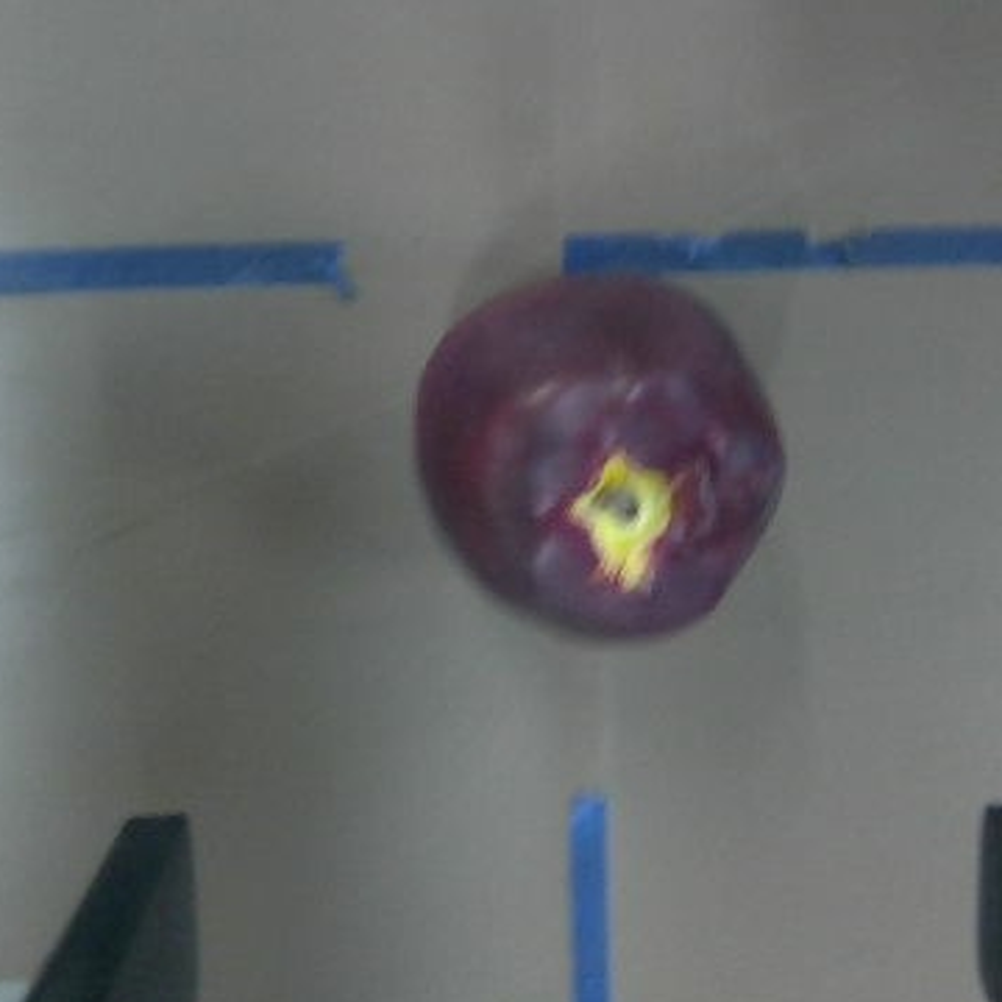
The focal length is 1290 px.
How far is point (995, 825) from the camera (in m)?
0.14
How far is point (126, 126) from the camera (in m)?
0.30
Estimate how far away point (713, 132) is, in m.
0.32
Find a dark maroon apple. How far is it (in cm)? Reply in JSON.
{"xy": [597, 441], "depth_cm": 26.2}
